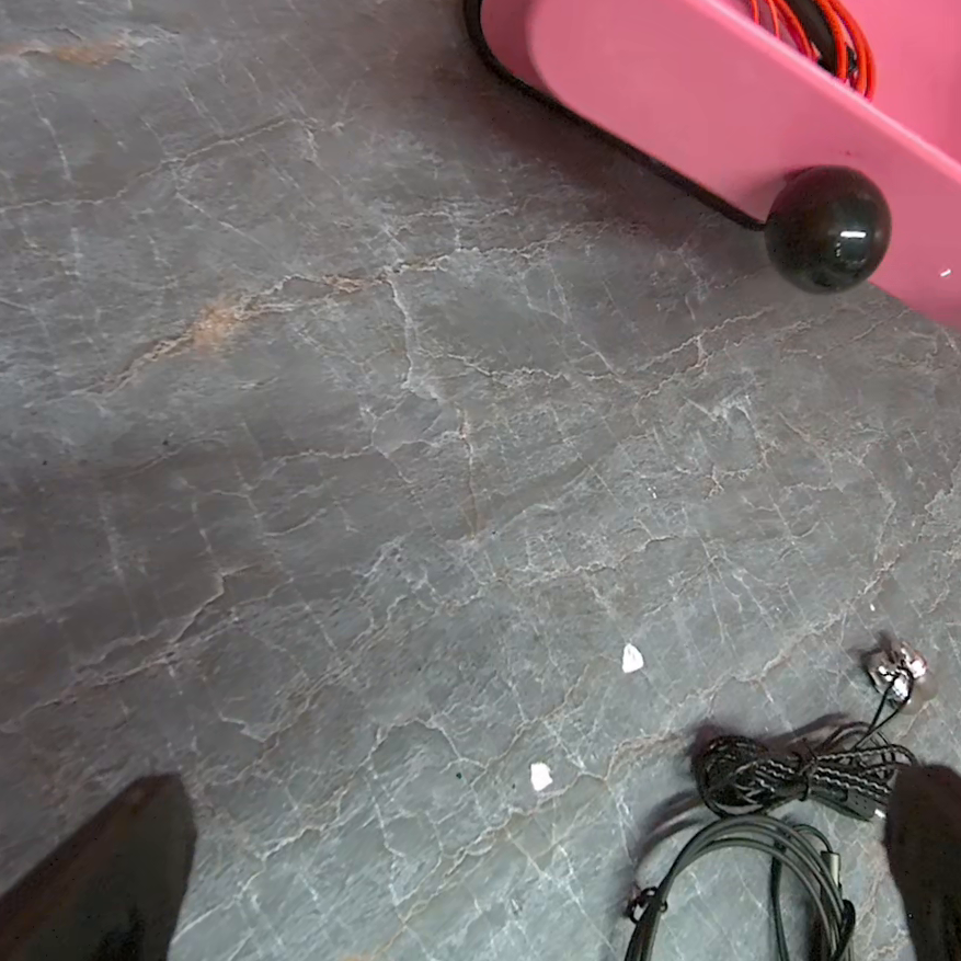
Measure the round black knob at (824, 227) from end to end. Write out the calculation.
Actual span ≈ 2.9 cm
Edge pixels: (775, 202), (882, 256)
Span in the image = √((882 − 775)² + (256 − 202)²) = 120 px
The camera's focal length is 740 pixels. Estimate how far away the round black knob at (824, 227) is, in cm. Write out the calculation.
Distance = focal length × actual span ÷ span in the image = 740 × 2.9 ÷ 120 = 17.9 cm
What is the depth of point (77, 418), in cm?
20.1
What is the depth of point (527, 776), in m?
0.220
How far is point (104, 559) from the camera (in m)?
0.191
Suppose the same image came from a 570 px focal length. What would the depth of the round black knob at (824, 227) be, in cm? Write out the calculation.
Distance = focal length × actual span ÷ span in the image = 570 × 2.9 ÷ 120 = 13.8 cm
